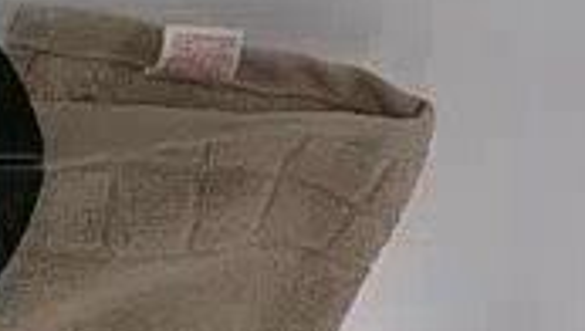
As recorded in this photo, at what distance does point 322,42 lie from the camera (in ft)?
0.84

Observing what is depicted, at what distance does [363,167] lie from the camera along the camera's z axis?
10.16 inches

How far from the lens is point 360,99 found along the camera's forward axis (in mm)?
252

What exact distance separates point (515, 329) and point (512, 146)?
12.5 cm

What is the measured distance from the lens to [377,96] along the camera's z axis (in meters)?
0.25

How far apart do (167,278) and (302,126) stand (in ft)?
0.25

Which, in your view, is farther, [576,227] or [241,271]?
[576,227]

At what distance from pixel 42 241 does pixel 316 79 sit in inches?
4.08

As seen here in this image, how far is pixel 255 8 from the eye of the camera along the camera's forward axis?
0.24 metres

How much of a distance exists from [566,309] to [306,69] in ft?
0.84

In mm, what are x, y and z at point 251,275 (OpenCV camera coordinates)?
(-15, 41, 277)

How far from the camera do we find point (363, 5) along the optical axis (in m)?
0.26

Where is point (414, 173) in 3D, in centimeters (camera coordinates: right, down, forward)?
(4.4, 0.3, 26.7)

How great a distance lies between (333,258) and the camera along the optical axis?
0.29 metres

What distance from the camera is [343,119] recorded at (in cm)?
24.5

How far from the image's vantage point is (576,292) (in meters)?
0.41

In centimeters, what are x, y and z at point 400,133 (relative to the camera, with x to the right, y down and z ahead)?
(3.7, -1.1, 25.1)

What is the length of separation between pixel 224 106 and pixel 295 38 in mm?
36

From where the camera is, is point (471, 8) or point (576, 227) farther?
point (576, 227)

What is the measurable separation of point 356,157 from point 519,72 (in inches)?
3.79
